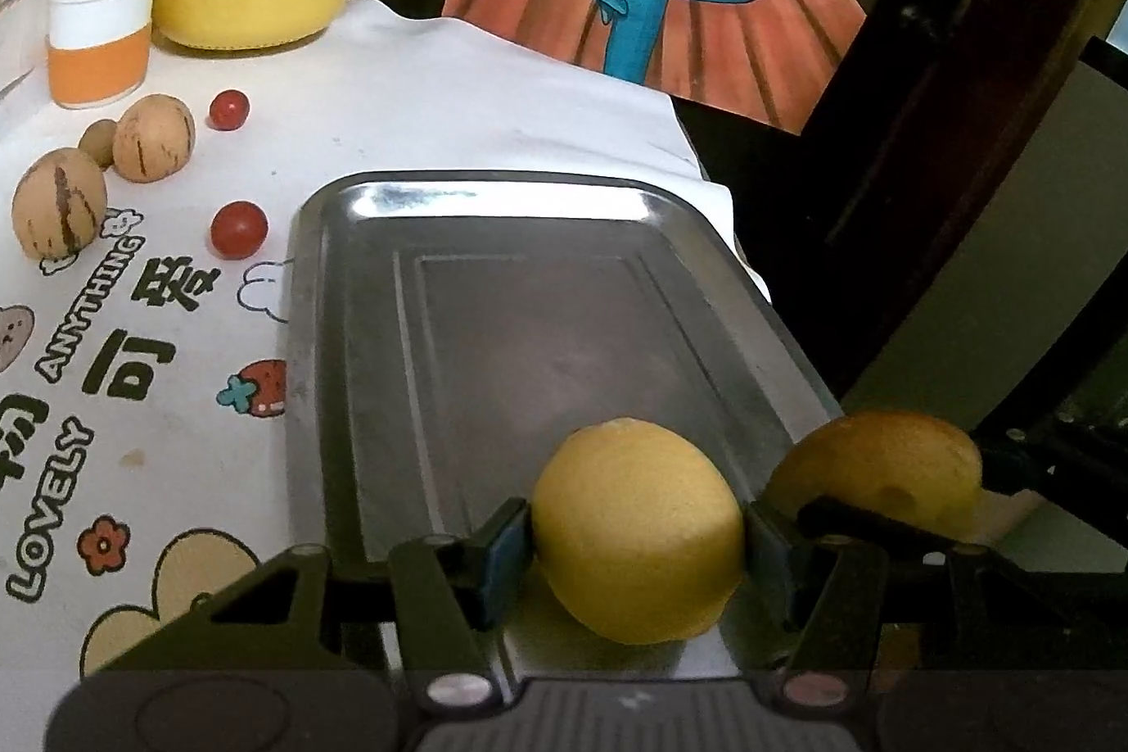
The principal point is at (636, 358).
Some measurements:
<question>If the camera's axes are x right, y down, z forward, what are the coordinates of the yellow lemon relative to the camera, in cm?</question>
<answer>(0.0, 3.6, 13.5)</answer>
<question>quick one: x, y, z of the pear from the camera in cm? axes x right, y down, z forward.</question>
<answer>(7.0, 3.0, 16.6)</answer>
